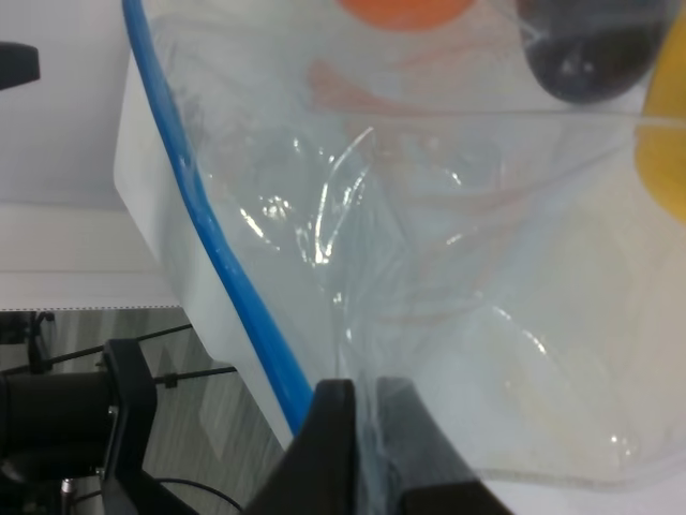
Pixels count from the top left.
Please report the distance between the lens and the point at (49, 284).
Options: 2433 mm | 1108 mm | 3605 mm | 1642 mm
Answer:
1642 mm
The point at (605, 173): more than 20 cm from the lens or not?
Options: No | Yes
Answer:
Yes
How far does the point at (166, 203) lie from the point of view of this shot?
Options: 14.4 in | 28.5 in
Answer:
28.5 in
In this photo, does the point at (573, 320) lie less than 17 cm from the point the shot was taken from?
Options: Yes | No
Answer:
No
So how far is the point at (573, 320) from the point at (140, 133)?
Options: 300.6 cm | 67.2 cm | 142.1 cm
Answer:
67.2 cm
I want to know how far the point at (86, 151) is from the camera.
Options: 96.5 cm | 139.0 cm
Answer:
96.5 cm
